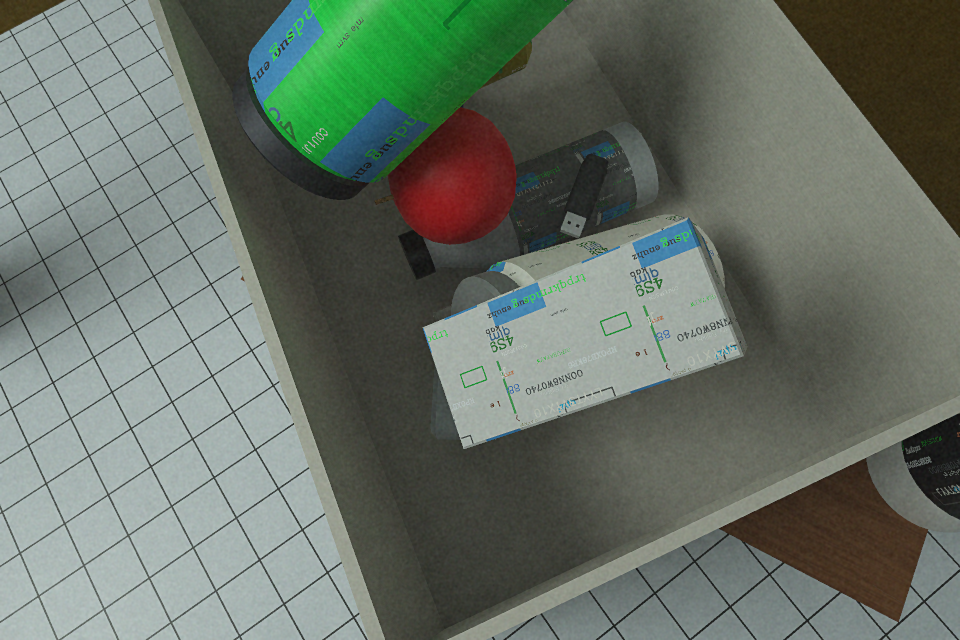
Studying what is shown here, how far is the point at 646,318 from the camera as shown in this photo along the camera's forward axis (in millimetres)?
218

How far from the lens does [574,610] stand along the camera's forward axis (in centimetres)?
38.5

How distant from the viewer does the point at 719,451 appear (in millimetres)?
407

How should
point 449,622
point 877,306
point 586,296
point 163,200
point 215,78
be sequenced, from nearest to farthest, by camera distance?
point 586,296
point 877,306
point 449,622
point 215,78
point 163,200

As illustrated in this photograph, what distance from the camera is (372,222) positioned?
18.59 inches

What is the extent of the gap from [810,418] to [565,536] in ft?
0.531

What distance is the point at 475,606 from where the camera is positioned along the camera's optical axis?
0.385 metres

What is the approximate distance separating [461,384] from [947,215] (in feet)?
3.982

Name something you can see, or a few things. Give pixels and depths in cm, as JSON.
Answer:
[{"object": "bottle", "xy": [549, 202], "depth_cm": 41.3}, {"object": "plug", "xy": [584, 194], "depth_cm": 40.3}]

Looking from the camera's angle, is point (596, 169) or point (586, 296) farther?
point (596, 169)

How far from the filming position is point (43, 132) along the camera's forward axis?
0.517 metres

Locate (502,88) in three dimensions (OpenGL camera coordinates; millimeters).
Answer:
(16, 169, -505)

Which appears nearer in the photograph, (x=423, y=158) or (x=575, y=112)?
(x=423, y=158)

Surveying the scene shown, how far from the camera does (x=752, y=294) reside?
0.429 meters

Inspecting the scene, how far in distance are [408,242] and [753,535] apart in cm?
26.2

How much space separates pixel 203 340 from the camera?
1.484 ft

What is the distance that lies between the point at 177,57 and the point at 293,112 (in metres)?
0.074

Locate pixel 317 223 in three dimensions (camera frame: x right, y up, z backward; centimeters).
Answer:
(-11.1, 6.6, -47.4)
